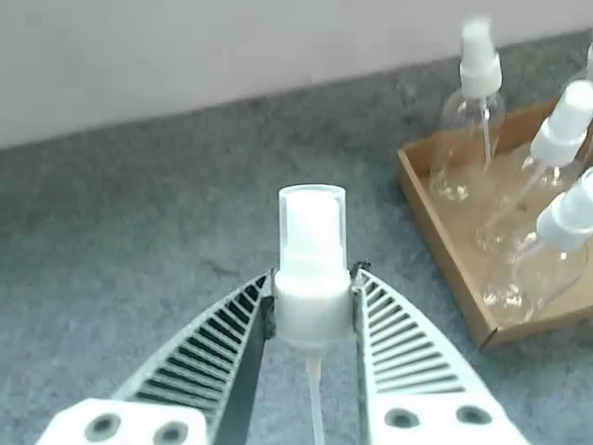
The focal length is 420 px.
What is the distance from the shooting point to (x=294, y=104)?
1.423ft

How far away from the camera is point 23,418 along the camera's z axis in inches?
12.42

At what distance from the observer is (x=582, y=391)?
0.886 feet

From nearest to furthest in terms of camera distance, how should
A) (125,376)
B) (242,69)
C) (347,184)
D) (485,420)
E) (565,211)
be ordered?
(485,420) → (565,211) → (125,376) → (347,184) → (242,69)

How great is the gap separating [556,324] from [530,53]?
11.02 inches

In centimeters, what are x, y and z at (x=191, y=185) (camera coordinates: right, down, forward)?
(-9.9, -3.5, 40.0)

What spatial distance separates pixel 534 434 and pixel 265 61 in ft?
1.223

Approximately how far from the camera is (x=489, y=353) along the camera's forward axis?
0.290 metres

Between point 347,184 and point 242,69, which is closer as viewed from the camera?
point 347,184

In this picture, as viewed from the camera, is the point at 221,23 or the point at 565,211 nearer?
the point at 565,211

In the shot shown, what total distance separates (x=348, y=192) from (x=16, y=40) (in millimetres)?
320

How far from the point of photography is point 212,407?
82 mm

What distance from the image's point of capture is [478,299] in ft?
0.874

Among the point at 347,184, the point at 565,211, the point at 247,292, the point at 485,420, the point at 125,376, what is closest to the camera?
the point at 485,420

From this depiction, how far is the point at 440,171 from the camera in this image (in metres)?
0.348

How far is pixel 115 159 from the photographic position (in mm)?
432

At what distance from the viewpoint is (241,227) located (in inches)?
14.55

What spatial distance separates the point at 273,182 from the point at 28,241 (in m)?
0.236

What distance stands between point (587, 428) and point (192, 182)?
35.3cm

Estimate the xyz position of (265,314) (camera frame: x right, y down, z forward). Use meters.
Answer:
(-0.009, 0.027, 0.122)

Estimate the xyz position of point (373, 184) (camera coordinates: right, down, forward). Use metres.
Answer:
(0.068, -0.033, 0.371)

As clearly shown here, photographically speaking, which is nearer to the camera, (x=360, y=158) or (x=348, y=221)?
(x=348, y=221)

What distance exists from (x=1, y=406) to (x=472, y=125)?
0.403 metres
